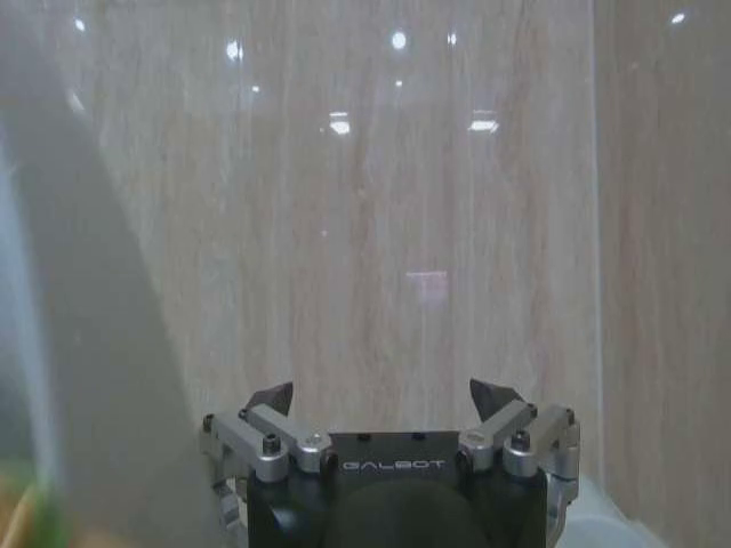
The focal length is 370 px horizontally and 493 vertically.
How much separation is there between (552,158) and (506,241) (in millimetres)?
120

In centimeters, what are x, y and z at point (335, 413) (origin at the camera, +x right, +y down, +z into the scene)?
(-5.1, 15.7, 57.2)

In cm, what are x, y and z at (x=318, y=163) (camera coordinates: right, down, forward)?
(-8.1, -13.9, 59.5)

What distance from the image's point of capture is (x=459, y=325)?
1.905 ft

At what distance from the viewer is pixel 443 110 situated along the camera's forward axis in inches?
23.02

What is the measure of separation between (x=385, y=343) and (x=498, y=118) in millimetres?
319

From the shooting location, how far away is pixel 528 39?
0.575 m

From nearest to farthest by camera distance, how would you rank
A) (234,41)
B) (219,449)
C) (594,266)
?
(219,449)
(594,266)
(234,41)

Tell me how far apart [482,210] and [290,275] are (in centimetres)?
31.5

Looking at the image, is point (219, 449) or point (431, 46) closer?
point (219, 449)

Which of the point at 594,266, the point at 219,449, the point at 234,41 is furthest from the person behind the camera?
the point at 234,41

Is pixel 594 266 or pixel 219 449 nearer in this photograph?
pixel 219 449

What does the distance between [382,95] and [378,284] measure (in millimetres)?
228

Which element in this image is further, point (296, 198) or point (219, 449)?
point (296, 198)

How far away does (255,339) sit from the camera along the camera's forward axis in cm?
59.7

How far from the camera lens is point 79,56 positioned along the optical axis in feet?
2.067

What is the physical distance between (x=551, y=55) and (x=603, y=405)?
0.414m

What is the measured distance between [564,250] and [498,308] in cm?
12.1

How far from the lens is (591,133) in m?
0.564

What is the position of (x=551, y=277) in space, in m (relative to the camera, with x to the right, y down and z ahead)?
(0.283, -0.001, 0.569)

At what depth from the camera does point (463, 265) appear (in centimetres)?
58.2

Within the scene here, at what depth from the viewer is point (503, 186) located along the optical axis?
575 mm

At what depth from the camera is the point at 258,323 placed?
597 mm
